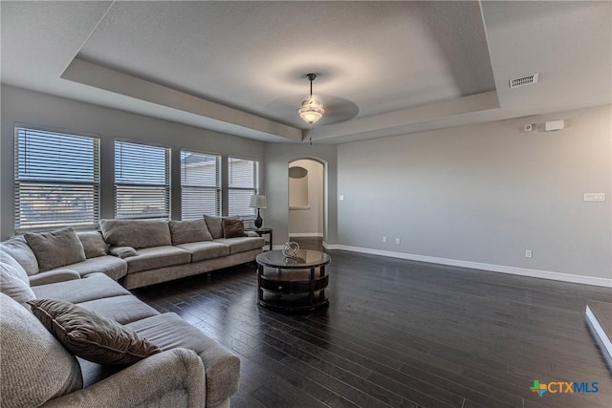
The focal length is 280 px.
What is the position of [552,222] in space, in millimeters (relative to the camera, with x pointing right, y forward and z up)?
(3903, 4359, -288)

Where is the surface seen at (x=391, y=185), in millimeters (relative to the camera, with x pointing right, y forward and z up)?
(1860, 5977, 395)

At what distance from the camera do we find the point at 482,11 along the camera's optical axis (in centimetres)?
197

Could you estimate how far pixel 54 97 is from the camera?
3715 mm

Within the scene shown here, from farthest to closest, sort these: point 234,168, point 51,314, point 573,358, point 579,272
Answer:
point 234,168 > point 579,272 > point 573,358 > point 51,314

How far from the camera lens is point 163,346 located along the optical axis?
1.51 metres

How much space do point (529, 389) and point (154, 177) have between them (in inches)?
212

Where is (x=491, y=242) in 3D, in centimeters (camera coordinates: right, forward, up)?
(328, 485, -67)

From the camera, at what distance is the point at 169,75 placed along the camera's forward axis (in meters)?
3.63

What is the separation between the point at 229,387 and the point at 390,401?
1064mm

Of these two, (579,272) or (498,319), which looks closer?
(498,319)

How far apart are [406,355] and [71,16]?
3.77m

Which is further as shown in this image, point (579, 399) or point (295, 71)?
point (295, 71)

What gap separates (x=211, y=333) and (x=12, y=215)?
10.2 feet

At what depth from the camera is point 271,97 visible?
4.44 meters

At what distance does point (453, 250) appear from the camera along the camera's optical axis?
5227 mm

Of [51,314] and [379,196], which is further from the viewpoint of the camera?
[379,196]

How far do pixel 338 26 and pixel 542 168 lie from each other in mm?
4108

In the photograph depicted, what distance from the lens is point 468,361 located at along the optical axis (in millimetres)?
2193

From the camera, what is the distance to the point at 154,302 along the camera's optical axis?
3.38 metres

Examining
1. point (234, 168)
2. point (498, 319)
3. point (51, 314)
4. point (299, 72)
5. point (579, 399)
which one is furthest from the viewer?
point (234, 168)

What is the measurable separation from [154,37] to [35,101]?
7.15 feet

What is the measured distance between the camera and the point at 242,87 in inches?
158
